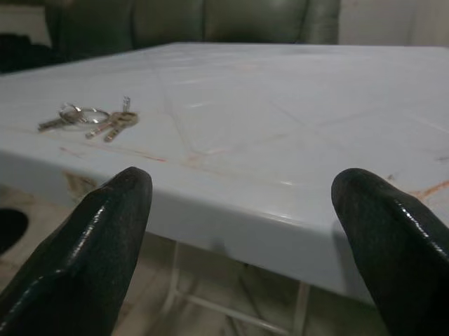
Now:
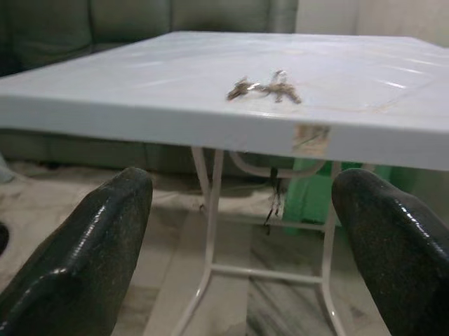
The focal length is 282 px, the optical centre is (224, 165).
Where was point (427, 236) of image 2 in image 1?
on the gripper
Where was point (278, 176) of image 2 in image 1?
hidden
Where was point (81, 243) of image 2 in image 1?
on the gripper
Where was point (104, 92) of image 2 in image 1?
out of view
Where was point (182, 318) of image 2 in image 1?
out of view
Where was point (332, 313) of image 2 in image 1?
out of view
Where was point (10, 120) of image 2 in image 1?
out of view
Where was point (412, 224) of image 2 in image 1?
on the gripper
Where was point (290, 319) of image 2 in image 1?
out of view
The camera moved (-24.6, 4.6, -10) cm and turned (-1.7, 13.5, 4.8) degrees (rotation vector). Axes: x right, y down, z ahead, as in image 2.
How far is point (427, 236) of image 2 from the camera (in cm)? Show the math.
Match in image 1: it moves with the camera, so can't triangulate
Estimated depth ≈ 6.1 cm
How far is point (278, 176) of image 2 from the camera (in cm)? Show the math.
Match in image 1: hidden, so can't triangulate
Estimated depth ≈ 78.4 cm
